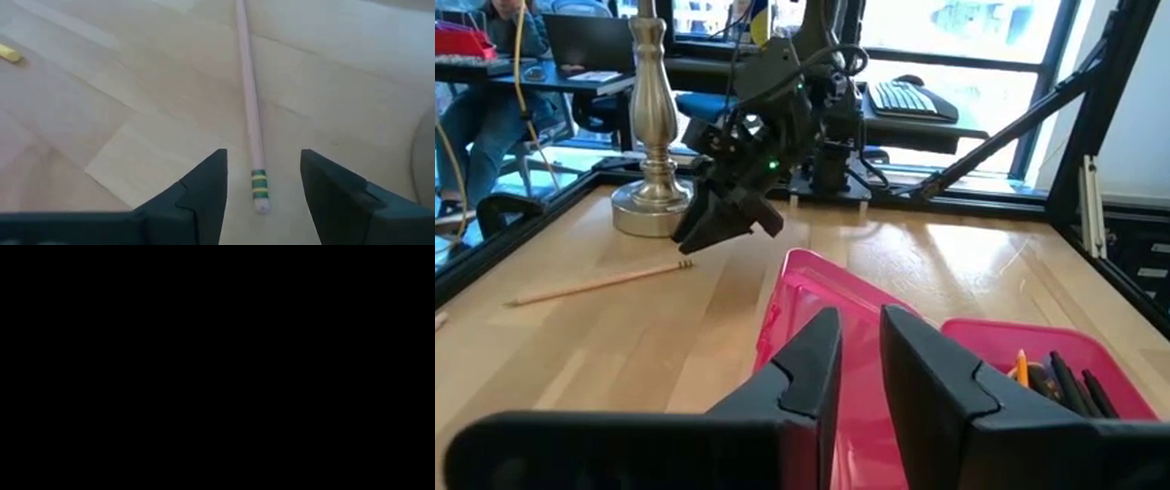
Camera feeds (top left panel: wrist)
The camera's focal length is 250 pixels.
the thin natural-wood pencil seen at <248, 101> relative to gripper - 1 centimetre left, 1 centimetre up, 6 centimetres forward.
